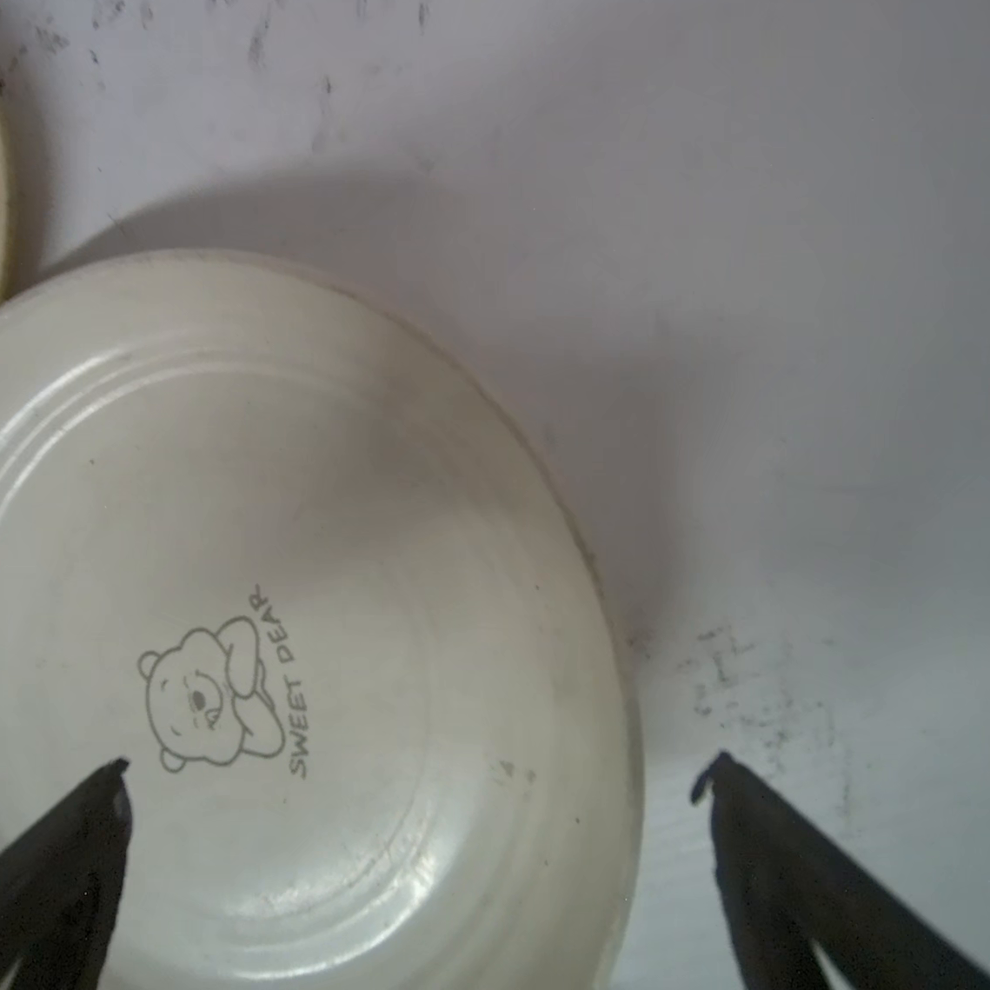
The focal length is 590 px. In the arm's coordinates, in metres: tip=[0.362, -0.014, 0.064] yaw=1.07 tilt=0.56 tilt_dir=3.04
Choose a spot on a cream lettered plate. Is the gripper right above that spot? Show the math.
Cream lettered plate: at (208, 542)
Going straight down, the gripper lands at: (465, 689)
Error right in the image ≈ -0.068 m
Error up in the image ≈ 0.032 m
Image right, in the arm's axes = (cos(yaw), sin(yaw)) = (cos(1.07), sin(1.07)) = (0.480, 0.877)
Image up, in the arm's axes = (-sin(yaw), cos(yaw)) = (-0.877, 0.480)
Move = error right · image right + error up · image up = -0.068 · (0.480, 0.877) + 0.032 · (-0.877, 0.480) = (-0.061, -0.044) m
Goal = tip + move = (0.362, -0.014) + (-0.061, -0.044) = (0.301, -0.058) m
Length of the move = √((-0.061)² + (-0.044)²) = 0.075 m
Lined up (within 0.02 m)? 0.075 ≥ 0.02, so no
